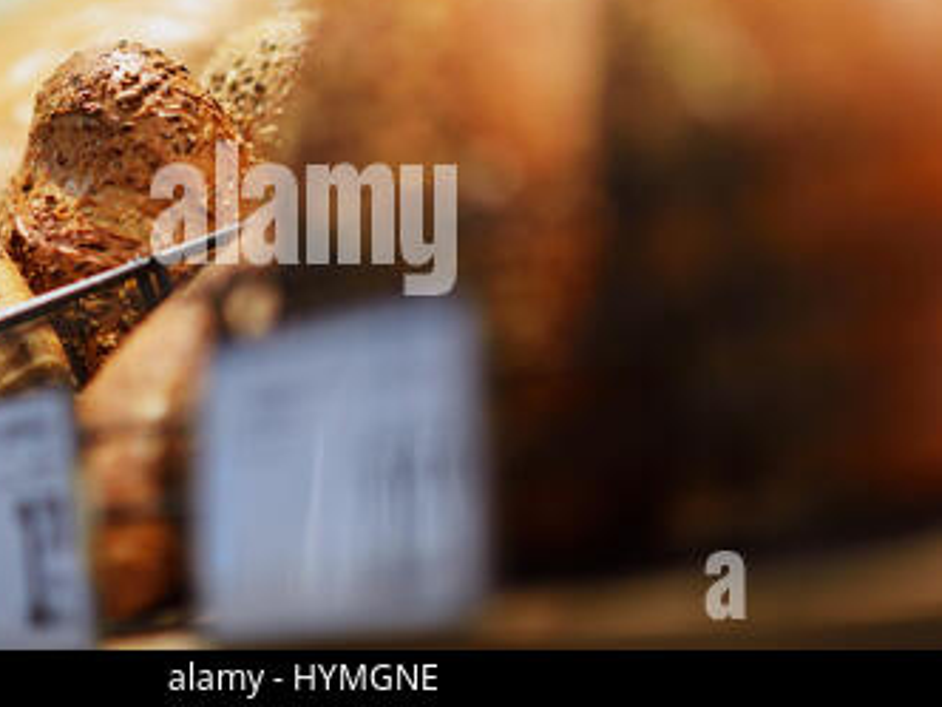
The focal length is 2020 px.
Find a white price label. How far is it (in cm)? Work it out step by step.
Position in the image: (344, 475)
Edges: (282, 637), (412, 299)
Span in pixels = √((412 - 282)² + (637 - 299)²) = 362 px
Actual span ≈ 6.7 cm
Distance from the camera = focal length · actual span / span in pixels = 2020 · 6.7 / 362 = 37.4 cm
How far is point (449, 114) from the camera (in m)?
0.377
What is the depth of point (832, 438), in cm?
33.6
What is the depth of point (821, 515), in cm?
33.5
